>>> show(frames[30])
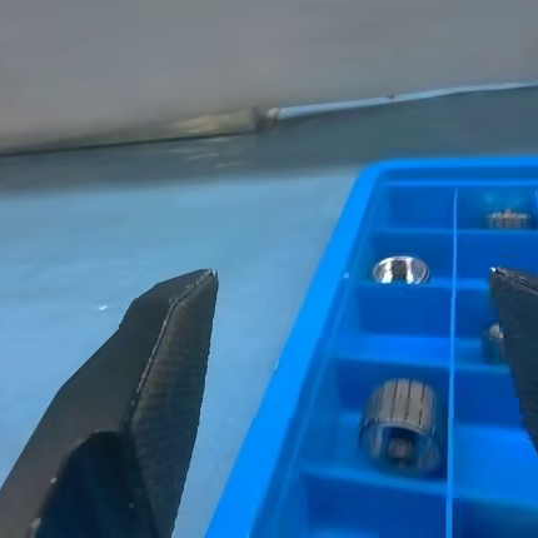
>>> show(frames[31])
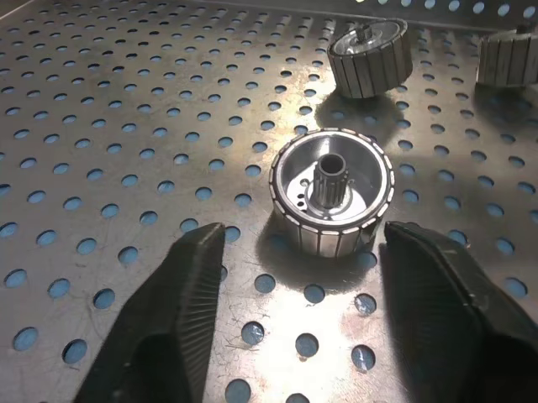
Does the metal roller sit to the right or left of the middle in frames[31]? Right.
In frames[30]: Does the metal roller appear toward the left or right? Right.
